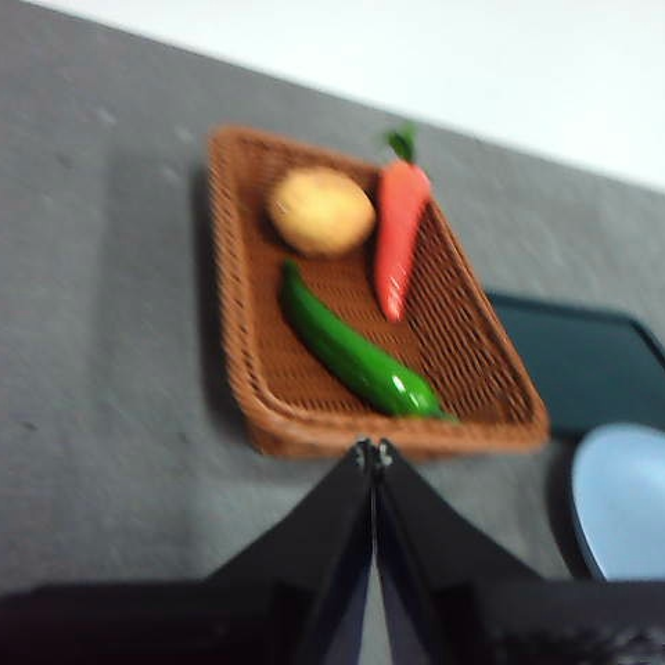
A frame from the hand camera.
Moving your eyes downward from the top of the picture, which do you hit first: the carrot or the pepper located at (356, 356)?
The carrot.

In top-left-origin pixel coordinates, is the y of the potato minus the y of the pepper located at (356, 356) negative or positive?
Negative.

